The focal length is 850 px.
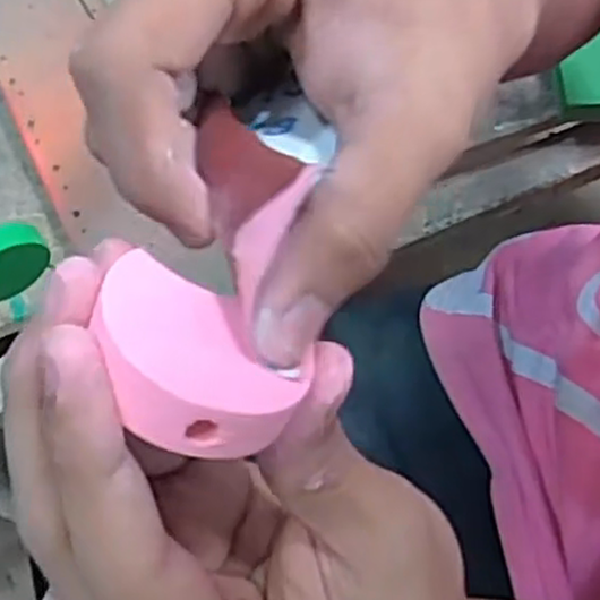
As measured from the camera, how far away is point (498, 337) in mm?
493

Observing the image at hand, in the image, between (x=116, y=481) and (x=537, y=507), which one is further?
(x=537, y=507)

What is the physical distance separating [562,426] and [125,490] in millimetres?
337

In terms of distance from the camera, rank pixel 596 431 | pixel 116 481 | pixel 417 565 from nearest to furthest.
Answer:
pixel 116 481 → pixel 417 565 → pixel 596 431

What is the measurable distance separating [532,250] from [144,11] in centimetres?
42.9

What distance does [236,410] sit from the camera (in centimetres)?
14.5

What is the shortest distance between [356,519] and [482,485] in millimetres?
297

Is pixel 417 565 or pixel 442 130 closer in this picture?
pixel 442 130

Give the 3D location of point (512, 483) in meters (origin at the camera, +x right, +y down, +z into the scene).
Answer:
(0.111, 0.095, 0.468)

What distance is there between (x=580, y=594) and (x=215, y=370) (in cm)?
32.9

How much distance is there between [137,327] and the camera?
0.147 meters

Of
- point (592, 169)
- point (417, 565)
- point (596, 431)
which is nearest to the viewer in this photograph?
point (417, 565)

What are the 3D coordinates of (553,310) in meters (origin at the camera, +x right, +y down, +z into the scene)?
(0.141, 0.005, 0.484)

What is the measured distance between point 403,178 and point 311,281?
2.6 centimetres

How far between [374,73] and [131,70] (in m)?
0.050

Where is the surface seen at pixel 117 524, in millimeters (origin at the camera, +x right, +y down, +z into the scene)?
(-31, 37, 147)

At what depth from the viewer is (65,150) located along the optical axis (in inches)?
20.31

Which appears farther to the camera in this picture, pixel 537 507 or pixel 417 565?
pixel 537 507

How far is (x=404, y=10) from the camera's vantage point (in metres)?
0.170

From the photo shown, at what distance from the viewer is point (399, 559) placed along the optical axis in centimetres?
18.9

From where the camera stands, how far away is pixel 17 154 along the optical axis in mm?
541

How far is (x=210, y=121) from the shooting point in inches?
7.33

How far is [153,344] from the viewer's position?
0.481 ft
